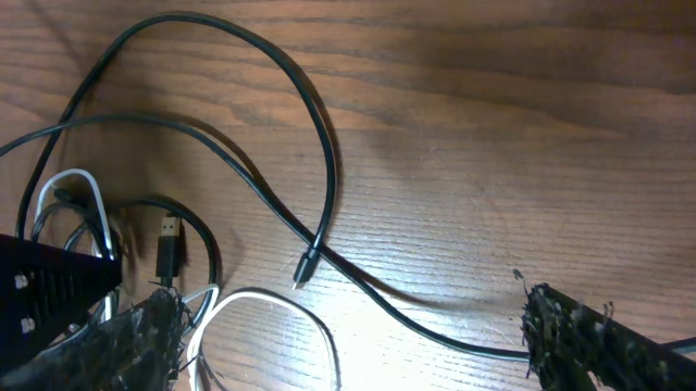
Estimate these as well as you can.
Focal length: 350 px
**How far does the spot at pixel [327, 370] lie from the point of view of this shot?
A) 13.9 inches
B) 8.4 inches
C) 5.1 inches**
B

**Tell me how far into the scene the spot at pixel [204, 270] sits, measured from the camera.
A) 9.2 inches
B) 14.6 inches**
A

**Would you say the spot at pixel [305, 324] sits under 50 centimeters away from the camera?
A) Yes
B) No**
A

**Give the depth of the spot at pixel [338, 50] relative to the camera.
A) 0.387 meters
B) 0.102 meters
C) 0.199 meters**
C

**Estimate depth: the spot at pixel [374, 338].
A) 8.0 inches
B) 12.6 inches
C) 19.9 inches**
A

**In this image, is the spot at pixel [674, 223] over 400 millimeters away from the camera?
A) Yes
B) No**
B

